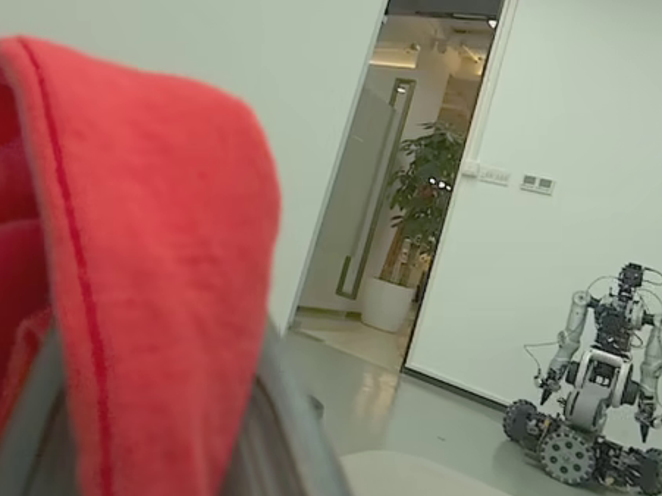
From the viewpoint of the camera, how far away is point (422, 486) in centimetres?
120.5

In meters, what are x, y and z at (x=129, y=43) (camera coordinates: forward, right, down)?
(0.947, -0.268, -0.282)

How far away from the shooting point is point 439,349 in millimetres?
4318

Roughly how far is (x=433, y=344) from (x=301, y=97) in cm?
310.8

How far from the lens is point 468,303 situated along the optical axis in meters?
4.279

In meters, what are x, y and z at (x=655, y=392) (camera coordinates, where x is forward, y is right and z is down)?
(3.481, 1.312, 0.587)

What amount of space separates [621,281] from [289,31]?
2629mm

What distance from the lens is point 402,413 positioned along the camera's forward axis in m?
3.429

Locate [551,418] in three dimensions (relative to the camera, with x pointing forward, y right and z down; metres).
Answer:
(3.270, 0.851, 0.673)

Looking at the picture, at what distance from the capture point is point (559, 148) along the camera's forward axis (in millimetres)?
4167

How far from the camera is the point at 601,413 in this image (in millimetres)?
3185

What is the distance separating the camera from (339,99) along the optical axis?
1519 millimetres

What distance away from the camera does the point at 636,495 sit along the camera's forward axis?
3323 mm

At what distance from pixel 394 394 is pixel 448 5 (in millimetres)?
2342

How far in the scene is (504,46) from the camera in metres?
4.335

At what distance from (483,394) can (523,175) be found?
1.180 meters
